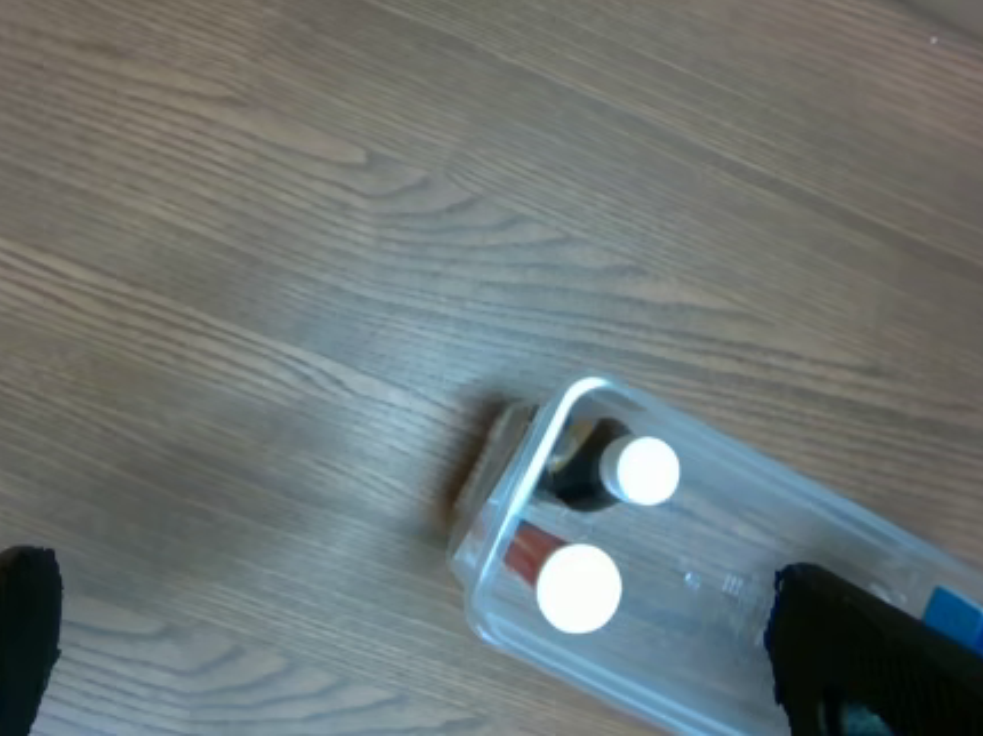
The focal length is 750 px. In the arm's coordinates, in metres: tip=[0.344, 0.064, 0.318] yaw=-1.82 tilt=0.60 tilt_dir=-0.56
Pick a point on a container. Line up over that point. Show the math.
Container: at (670, 659)
Where the gripper would land: (290, 448)
Offset right in the picture ≈ 0.228 m
Offset up in the picture ≈ -0.126 m
Picture right, in the arm's axes = (cos(yaw), sin(yaw)) = (cos(-1.82), sin(-1.82)) = (-0.247, -0.969)
Picture up, in the arm's axes = (-sin(yaw), cos(yaw)) = (0.969, -0.247)
Move = offset right × picture right + offset up × picture up = 0.228 × (-0.247, -0.969) + (-0.126) × (0.969, -0.247) = (-0.178, -0.190) m
New position = tip + move = (0.344, 0.064) + (-0.178, -0.190) = (0.166, -0.126) m
Distance to move = √((-0.178)² + (-0.190)²) = 0.260 m
Lined up to begin with (within 0.02 m)? 0.260 ≥ 0.02, so no
